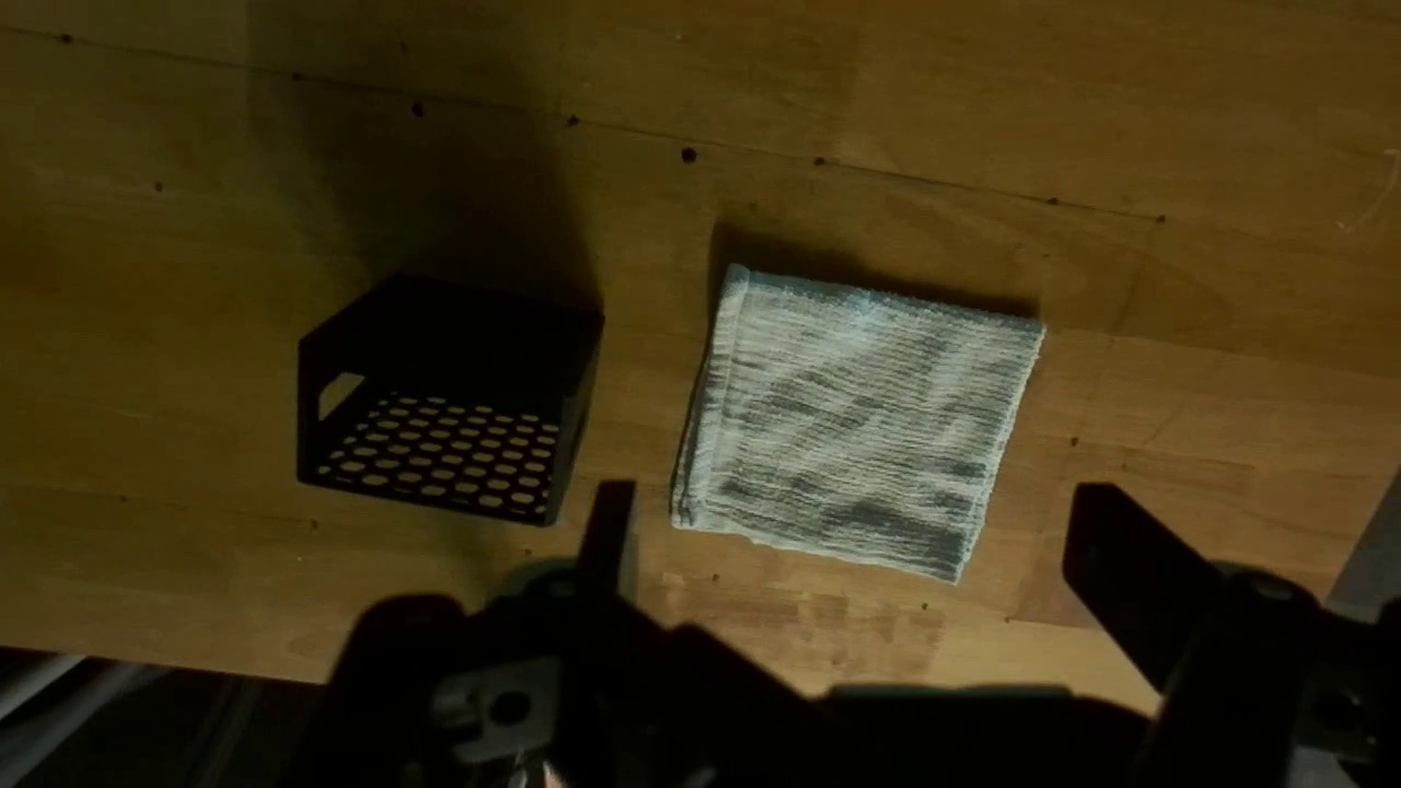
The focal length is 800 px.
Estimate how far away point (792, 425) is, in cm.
53.7
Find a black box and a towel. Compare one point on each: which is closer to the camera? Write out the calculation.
Black box: at (450, 433), depth ≈ 47.3 cm
Towel: at (858, 390), depth ≈ 52.8 cm
Compare the depths: 47.3 < 52.8
Closer: black box
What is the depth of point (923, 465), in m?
0.55
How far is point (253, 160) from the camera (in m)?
0.48
